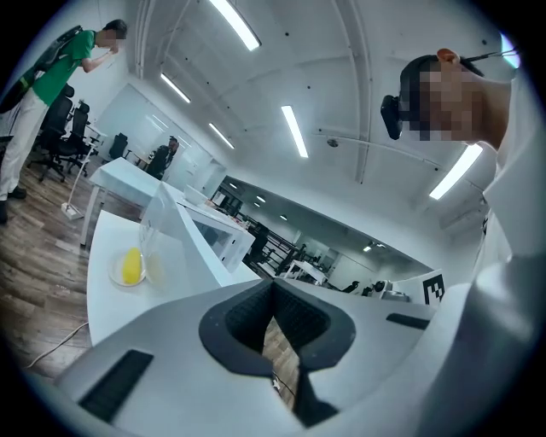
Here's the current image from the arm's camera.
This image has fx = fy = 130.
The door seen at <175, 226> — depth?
24.6cm or so.

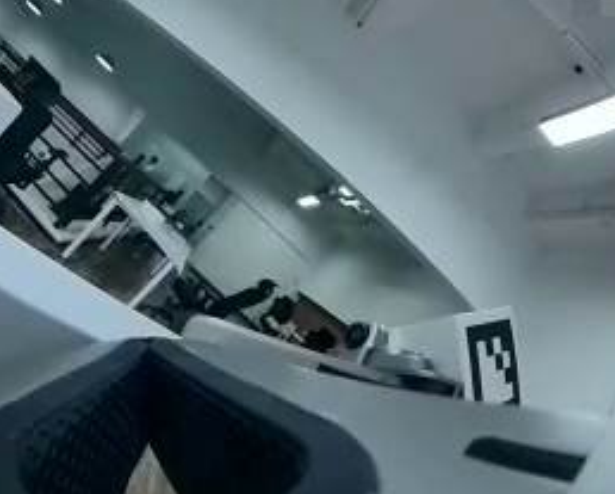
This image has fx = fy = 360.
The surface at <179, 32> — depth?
286.0cm or so.

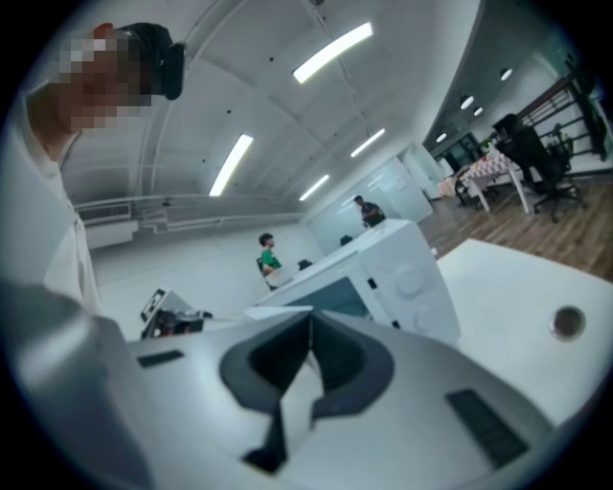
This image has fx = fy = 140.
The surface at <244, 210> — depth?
391.4cm or so.

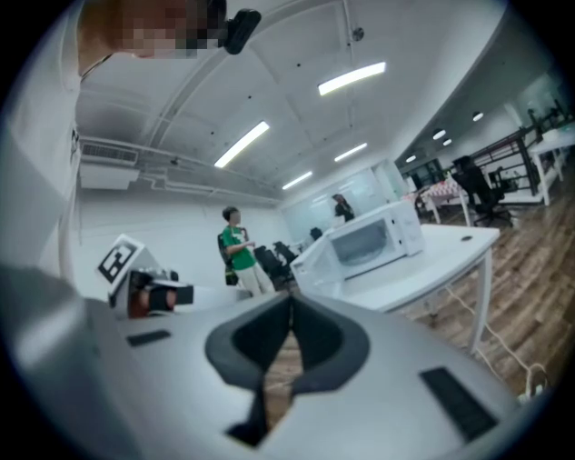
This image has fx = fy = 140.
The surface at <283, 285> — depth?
323.9cm or so.

